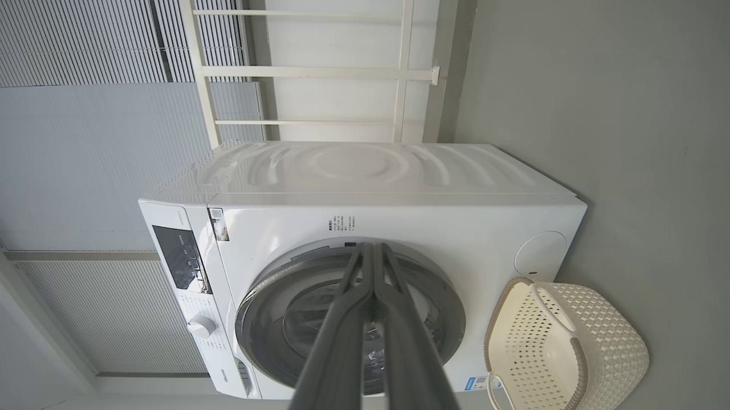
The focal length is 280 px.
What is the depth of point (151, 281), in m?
1.619
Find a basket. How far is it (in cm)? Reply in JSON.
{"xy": [604, 342], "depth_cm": 37.6}
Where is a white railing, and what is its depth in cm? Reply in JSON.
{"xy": [319, 73], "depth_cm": 100.8}
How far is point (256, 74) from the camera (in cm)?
100.3
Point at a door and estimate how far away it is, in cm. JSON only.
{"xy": [274, 302], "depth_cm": 51.3}
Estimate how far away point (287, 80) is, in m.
1.077
